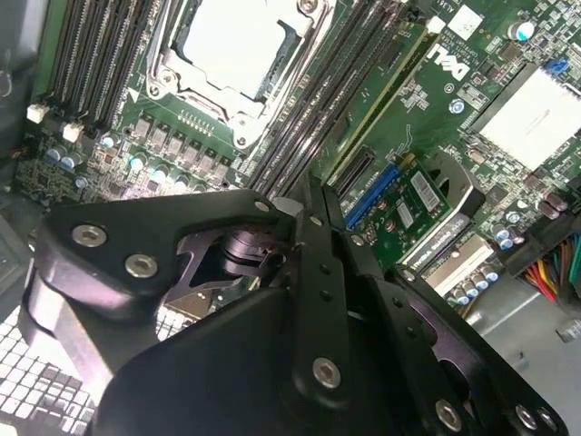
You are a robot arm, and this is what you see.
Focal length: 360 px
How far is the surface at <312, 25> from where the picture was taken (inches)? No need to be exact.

7 in

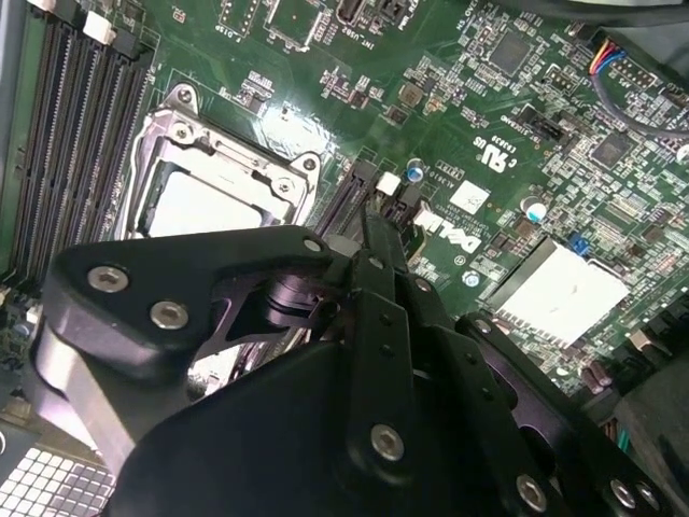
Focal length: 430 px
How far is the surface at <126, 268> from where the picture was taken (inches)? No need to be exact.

3 in

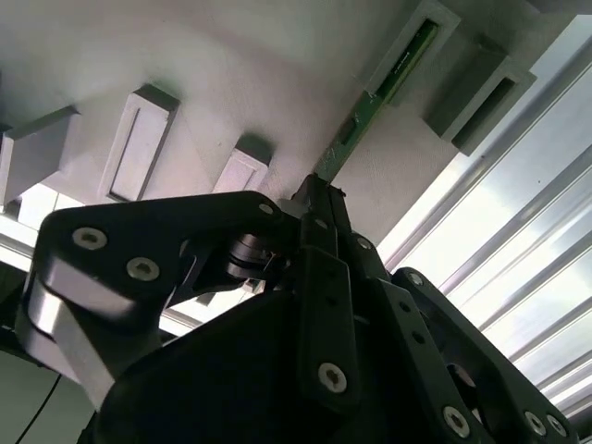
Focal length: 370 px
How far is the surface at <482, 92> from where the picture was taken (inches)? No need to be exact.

5 in

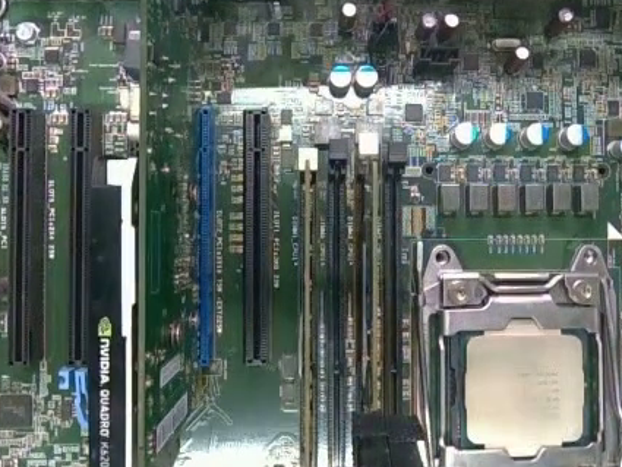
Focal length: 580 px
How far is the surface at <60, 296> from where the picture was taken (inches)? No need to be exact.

8 in

